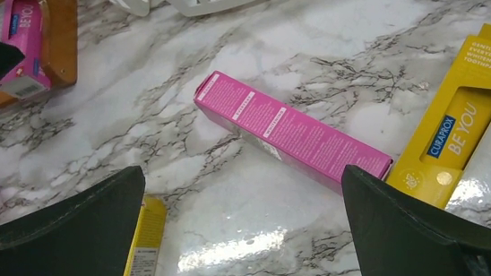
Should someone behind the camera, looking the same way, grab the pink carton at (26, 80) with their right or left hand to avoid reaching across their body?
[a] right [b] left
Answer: [b]
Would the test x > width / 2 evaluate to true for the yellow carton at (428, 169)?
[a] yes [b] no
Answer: [a]
